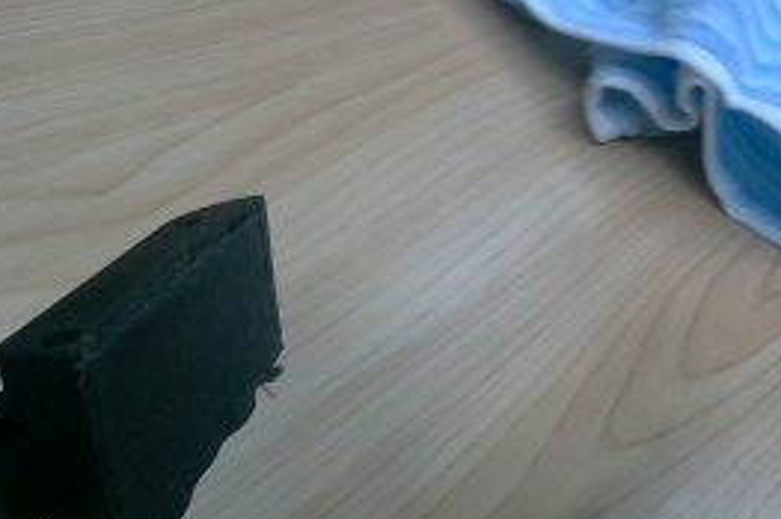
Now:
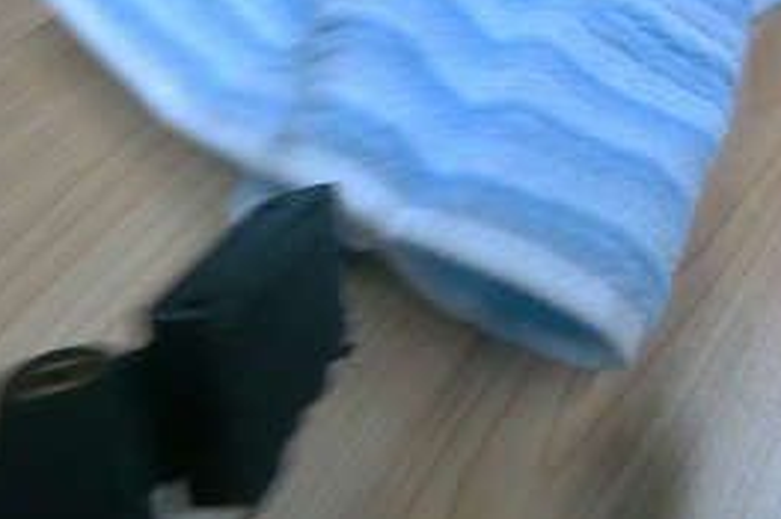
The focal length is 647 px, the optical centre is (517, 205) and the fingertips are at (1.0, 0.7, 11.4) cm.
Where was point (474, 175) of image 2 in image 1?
[776, 91]
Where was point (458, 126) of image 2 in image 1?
[762, 68]
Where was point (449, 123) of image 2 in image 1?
[757, 65]
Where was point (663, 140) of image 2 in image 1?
out of view
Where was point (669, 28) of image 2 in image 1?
out of view
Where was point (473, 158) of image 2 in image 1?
[773, 84]
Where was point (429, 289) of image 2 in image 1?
[704, 167]
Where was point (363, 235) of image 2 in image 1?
[703, 108]
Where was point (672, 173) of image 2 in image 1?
out of view
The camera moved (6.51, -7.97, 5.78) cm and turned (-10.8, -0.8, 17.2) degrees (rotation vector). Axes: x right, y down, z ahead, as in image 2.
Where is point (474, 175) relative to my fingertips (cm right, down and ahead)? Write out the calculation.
In image 1: (776, 91)
Lens distortion: small
Without the rotation = (776, 91) rotated by (10.8, 0.8, -17.2) degrees = (736, -120)
Shift in y = -120 - 175 = -295 px
Pixels from centre = -120 - 205 = -325 px
Depth = (focal length * move down - pixels from centre * move ahead) / shift = (647 * (-7.97) - (-325) * 5.78) / (-295) = (-5156.59 - (-1878.5)) / (-295) = -3278.09 / (-295) = 11.1 cm
Right of the camera = (x - centre x) * depth / focal length = (474 - 517) * 11.1 / 647 = -0.7 cm
Down from the camera = (y - centre y) * depth / focal length = (175 - 205) * 11.1 / 647 = -0.5 cm
Offset = (right, down, depth) - fingertips = (-0.7, -0.5, 11.1) - (1.0, 0.7, 11.4) = (-1.7, -1.2, -0.3) cm
Is that point where the fingertips would close? maybe
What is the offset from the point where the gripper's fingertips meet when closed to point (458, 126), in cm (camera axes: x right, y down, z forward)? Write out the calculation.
In image 1: (762, 68)
Lens distortion: small
Without the rotation = (762, 68) rotated by (10.8, 0.8, -17.2) degrees = (716, -141)
Shift in y = -141 - 126 = -267 px
Pixels from centre = -141 - 205 = -346 px
Depth = (focal length * move down - pixels from centre * move ahead) / shift = (647 * (-7.97) - (-346) * 5.78) / (-267) = (-5156.59 - (-1999.88)) / (-267) = -3156.71 / (-267) = 11.8 cm
Right of the camera = (x - centre x) * depth / focal length = (458 - 517) * 11.8 / 647 = -1.1 cm
Down from the camera = (y - centre y) * depth / focal length = (126 - 205) * 11.8 / 647 = -1.4 cm
Offset = (right, down, depth) - fingertips = (-1.1, -1.4, 11.8) - (1.0, 0.7, 11.4) = (-2.1, -2.1, 0.4) cm
Is that point where the fingertips would close? no
